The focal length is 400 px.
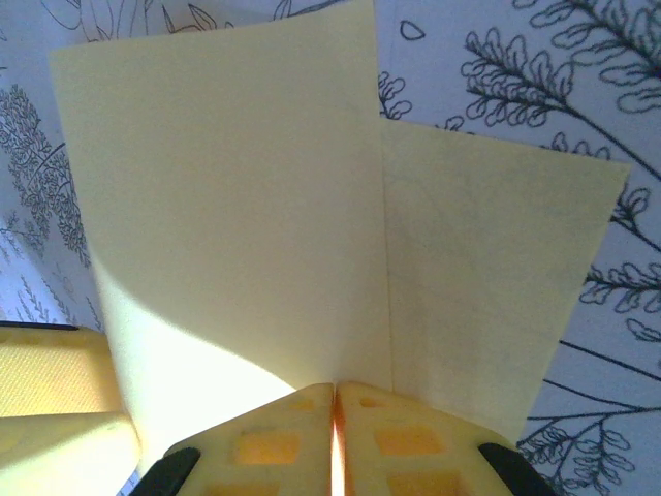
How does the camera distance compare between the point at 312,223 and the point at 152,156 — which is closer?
the point at 312,223

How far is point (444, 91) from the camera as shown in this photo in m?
0.060

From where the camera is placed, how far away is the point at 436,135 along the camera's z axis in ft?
0.205

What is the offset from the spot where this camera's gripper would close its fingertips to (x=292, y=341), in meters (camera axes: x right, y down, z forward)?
(-0.011, -0.014, 0.000)

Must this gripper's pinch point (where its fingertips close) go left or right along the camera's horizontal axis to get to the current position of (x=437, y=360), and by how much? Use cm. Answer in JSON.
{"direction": "right", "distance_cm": 1.8}

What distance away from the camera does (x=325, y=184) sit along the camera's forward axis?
0.250ft

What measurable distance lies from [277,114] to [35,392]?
5.21 inches

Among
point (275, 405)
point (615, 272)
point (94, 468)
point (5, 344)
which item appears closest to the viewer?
point (615, 272)

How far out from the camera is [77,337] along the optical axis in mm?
147

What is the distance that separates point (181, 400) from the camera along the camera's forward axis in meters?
0.140

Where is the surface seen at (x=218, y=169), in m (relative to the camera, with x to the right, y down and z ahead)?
(-0.026, -0.018, 0.091)

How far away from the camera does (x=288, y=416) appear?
0.073 m

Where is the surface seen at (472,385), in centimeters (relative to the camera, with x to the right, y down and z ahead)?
(2.5, 2.5, 7.2)

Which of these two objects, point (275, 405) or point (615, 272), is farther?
point (275, 405)

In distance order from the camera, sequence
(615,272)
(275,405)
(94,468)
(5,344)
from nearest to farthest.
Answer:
(615,272), (275,405), (94,468), (5,344)

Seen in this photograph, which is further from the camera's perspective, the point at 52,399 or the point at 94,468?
the point at 52,399

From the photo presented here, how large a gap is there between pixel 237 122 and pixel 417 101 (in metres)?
0.040

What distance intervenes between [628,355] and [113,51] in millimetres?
127

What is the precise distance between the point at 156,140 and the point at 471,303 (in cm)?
8.4

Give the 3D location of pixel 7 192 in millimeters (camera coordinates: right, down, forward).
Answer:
(-146, -25, 178)

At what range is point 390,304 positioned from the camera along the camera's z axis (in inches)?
3.00

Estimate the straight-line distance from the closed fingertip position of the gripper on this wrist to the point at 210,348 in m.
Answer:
0.043

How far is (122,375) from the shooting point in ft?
0.460

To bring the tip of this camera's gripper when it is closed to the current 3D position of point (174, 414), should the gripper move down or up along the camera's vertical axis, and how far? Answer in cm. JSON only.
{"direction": "down", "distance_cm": 2.5}

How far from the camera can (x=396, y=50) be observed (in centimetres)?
6.2

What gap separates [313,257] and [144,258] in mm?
69

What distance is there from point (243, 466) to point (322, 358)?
0.034 meters
